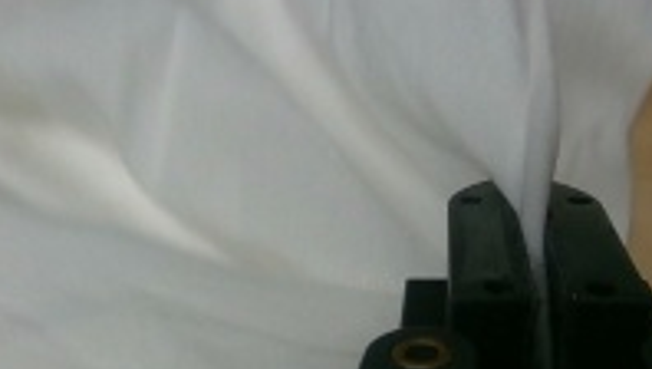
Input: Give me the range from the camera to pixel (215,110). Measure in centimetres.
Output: 20.2
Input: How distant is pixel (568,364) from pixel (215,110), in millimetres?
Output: 146
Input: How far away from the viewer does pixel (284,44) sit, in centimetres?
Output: 20.4
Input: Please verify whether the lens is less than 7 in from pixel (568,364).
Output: Yep
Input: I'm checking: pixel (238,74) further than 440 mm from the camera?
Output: Nope
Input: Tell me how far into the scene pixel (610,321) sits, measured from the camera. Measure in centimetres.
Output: 7.0
